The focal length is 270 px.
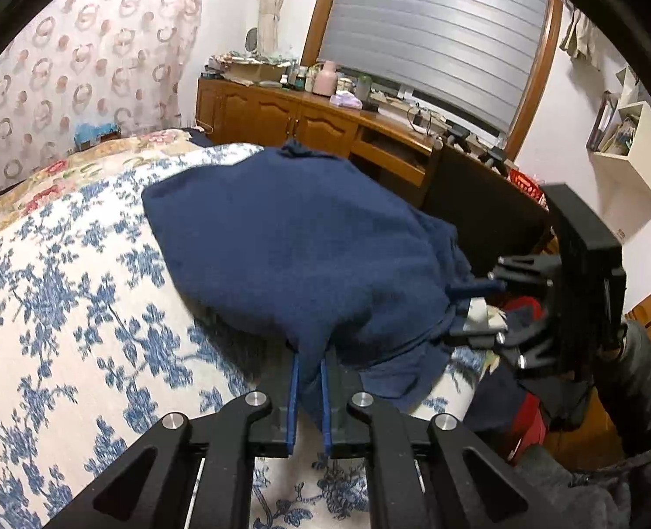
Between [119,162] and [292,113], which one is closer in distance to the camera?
[119,162]

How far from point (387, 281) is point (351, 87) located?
1.61 m

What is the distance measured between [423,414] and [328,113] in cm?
136.4

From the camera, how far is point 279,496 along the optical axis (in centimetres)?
10.7

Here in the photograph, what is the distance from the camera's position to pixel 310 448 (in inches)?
5.26

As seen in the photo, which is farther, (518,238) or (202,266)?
(518,238)

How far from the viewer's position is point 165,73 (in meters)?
1.35

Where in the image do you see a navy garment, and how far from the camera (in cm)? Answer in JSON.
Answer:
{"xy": [299, 250], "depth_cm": 22.9}

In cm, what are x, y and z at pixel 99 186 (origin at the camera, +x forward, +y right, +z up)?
(26.1, -30.5, 11.4)

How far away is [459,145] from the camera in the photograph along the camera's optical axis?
3.643ft

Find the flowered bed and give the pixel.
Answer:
[68,294]

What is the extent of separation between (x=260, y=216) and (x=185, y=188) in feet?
0.34

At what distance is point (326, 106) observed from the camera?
1216mm

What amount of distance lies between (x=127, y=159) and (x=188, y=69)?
1275mm

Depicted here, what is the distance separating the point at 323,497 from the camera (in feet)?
0.37

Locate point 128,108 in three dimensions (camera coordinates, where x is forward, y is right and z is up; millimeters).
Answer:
(1293, -1368, 1148)

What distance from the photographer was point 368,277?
0.19 m

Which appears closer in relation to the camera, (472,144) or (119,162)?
(119,162)

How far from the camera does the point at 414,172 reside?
1101 millimetres
